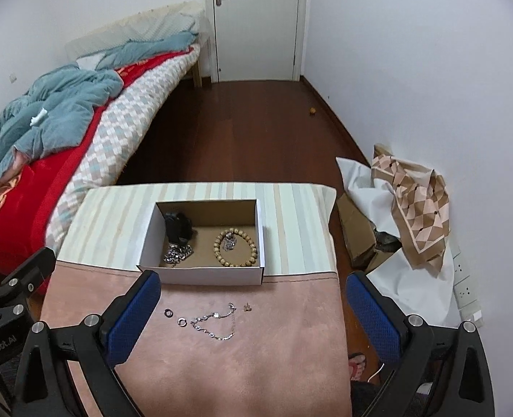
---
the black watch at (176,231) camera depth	13.0in.
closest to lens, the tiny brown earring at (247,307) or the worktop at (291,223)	The tiny brown earring.
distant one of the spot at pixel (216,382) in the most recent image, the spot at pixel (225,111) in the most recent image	The spot at pixel (225,111) in the most recent image.
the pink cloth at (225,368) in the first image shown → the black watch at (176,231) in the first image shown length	8.7in.
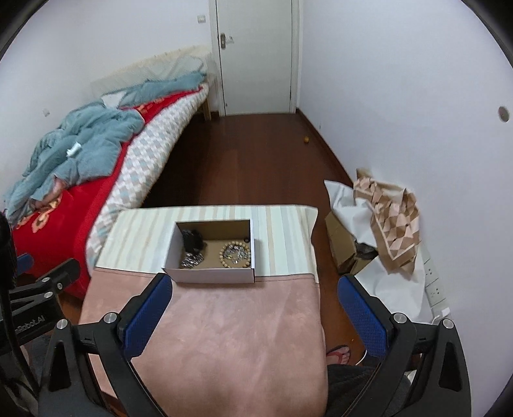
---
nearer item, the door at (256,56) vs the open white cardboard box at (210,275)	The open white cardboard box.
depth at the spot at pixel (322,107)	59.0in.
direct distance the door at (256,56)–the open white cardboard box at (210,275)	87.7in.
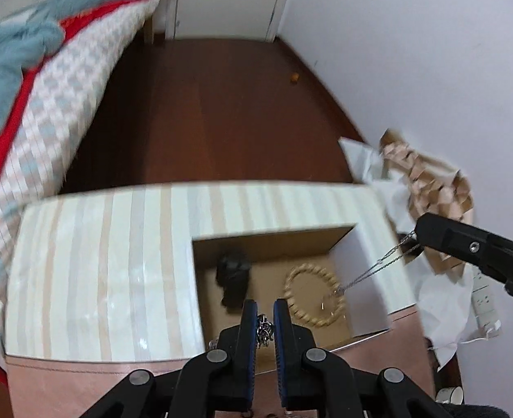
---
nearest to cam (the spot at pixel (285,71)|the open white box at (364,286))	The open white box at (364,286).
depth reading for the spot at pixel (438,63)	24.3in.
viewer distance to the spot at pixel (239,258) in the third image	8.1in.
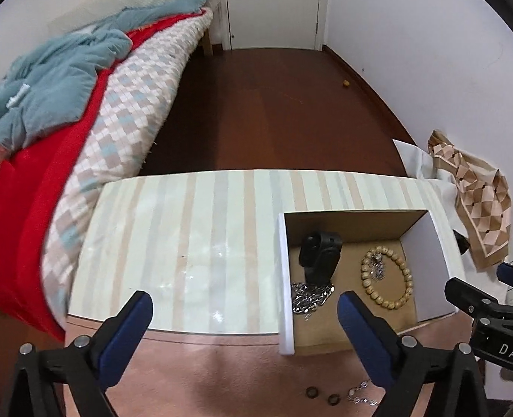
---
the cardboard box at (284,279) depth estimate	6.7in.
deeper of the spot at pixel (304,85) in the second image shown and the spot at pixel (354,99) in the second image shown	The spot at pixel (304,85) in the second image shown.
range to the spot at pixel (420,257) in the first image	21.9in.
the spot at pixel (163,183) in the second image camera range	52.9in.
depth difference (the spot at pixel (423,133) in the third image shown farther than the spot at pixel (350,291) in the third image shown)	19.9in.
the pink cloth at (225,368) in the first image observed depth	9.9in.
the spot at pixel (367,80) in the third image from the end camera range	31.1in.
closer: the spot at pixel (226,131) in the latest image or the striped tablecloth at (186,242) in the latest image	The striped tablecloth at (186,242) in the latest image.
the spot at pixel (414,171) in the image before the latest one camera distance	29.7in.
